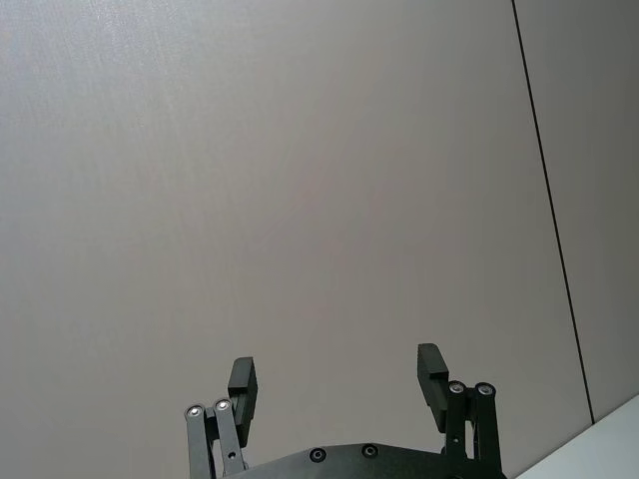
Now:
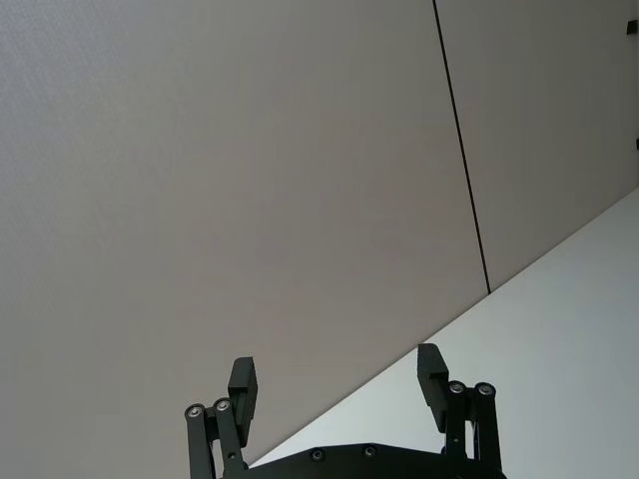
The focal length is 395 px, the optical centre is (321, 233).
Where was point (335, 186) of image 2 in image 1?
[457, 317]
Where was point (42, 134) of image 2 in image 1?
[252, 276]
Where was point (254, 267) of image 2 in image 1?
[387, 387]
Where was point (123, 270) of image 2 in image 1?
[290, 384]
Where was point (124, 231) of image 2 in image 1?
[295, 352]
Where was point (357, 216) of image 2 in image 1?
[473, 344]
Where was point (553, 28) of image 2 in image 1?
out of view
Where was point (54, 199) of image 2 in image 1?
[252, 325]
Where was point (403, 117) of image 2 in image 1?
[516, 257]
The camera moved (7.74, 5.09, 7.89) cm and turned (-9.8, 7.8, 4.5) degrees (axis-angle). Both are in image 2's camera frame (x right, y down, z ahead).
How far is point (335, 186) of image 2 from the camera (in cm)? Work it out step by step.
Same point in image 1: (457, 317)
Lens distortion: small
Without the rotation = (457, 317) rotated by (9.8, -7.8, -4.5) degrees = (400, 238)
Disparity in x = 400 − 335 = 65 px
Pixels from centre = 400 − 321 = 79 px
Depth = (focal length × move right − pixels from centre × move ahead) / disparity = (395 × 7.74 − 79 × 7.89) / 65 = (3057.3 − 623.31) / 65 = 2433.99 / 65 = 37.4 cm
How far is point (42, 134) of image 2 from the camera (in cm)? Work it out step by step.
Same point in image 1: (252, 276)
Lens distortion: small
Without the rotation = (252, 276) rotated by (9.8, -7.8, -4.5) degrees = (196, 216)
Disparity in x = 196 − 42 = 154 px
Pixels from centre = 196 − 321 = -125 px
Depth = (focal length × move right − pixels from centre × move ahead) / disparity = (395 × 7.74 − (-125) × 7.89) / 154 = (3057.3 − (-986.25)) / 154 = 4043.55 / 154 = 26.3 cm
